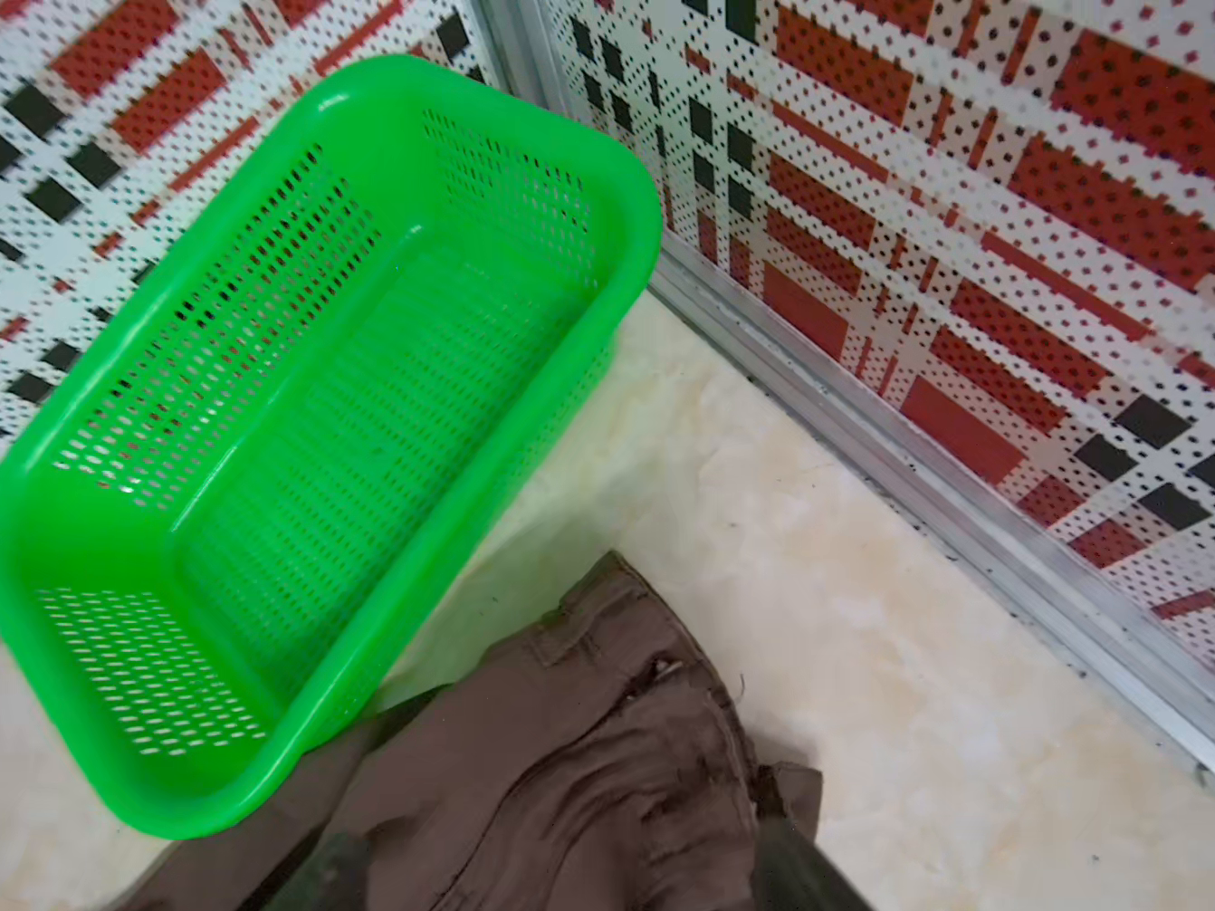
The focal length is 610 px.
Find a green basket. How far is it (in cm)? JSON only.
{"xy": [270, 465], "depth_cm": 42.8}
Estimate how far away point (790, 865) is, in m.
0.084
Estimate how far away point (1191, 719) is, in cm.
29.4
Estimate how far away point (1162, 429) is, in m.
0.239
